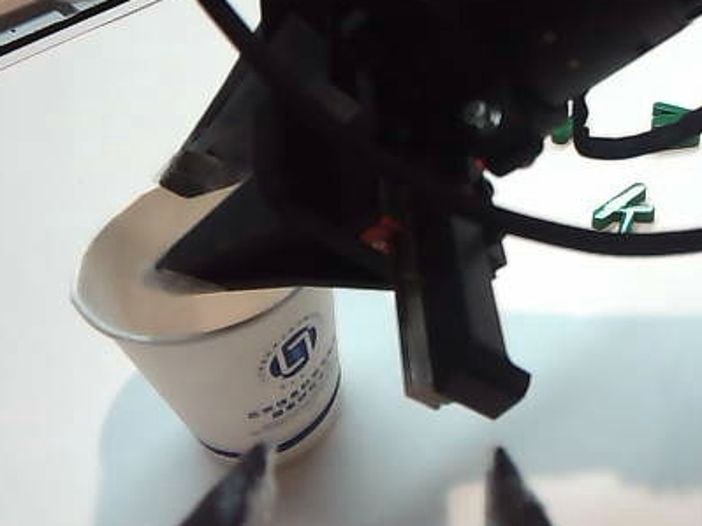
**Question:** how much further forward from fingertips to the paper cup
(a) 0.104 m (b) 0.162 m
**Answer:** a

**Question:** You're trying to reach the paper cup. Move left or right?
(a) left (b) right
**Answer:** a

